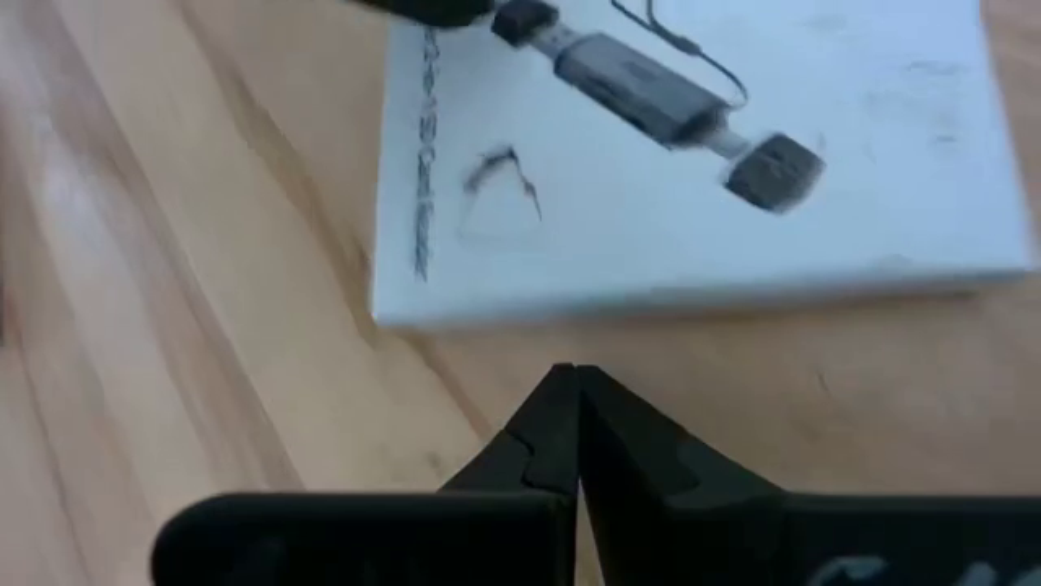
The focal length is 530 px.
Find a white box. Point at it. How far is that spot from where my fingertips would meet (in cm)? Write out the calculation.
Where the fingertips would meet: pixel (575, 386), depth ≈ 10.9 cm
White box: pixel (866, 74), depth ≈ 9.3 cm
Ahead = object depth - fingertip depth = 9.3 - 10.9 = -1.6 cm
Right of the fingertips ≈ 5.1 cm
Down from the fingertips ≈ -5.8 cm
Straight-line distance = √(ahead² + right² + down²) = √((-1.6)² + 5.1² + (-5.8)²) = 7.9 cm
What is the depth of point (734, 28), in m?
0.103
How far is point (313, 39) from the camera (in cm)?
14.3
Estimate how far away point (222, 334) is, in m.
0.131
